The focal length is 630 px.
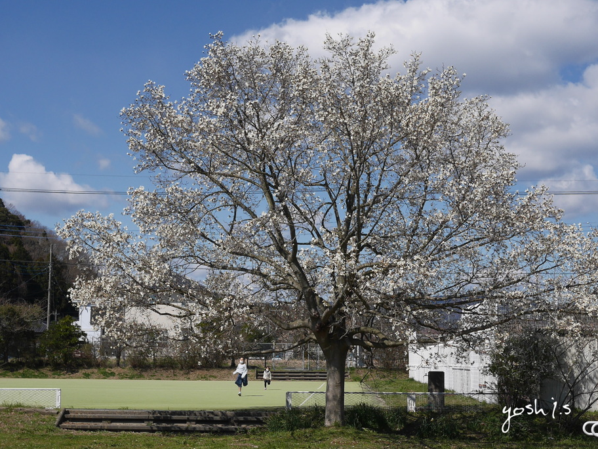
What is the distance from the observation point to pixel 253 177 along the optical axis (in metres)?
14.2

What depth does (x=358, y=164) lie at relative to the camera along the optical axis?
42.8 feet

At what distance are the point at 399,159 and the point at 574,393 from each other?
774 cm

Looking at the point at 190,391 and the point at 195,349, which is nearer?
the point at 195,349

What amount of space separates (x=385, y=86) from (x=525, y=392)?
8241 millimetres

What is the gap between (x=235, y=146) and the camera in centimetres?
1348

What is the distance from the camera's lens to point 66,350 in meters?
35.9

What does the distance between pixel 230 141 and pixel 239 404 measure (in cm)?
1142

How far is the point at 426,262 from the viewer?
1165 centimetres

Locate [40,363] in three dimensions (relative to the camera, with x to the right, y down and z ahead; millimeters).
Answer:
(-14959, 8038, 36329)

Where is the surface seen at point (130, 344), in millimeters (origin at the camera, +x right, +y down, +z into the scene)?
(-3736, 2658, 13918)

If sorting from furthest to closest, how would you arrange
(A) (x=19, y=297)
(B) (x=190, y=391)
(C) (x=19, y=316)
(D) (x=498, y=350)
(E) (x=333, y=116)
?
1. (A) (x=19, y=297)
2. (C) (x=19, y=316)
3. (B) (x=190, y=391)
4. (D) (x=498, y=350)
5. (E) (x=333, y=116)

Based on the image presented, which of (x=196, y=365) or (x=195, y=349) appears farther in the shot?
(x=196, y=365)

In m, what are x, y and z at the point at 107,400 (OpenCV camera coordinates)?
(-6.95, 6.37, 22.77)

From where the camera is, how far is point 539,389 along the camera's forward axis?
15564mm

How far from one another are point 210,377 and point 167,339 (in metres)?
24.2

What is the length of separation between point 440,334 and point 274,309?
3746mm

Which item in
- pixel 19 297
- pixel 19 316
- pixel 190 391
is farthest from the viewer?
pixel 19 297

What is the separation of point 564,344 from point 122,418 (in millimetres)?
11233

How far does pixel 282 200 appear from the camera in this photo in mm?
13266

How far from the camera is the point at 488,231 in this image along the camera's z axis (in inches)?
486

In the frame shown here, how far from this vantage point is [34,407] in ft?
56.3

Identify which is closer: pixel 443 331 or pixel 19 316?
pixel 443 331
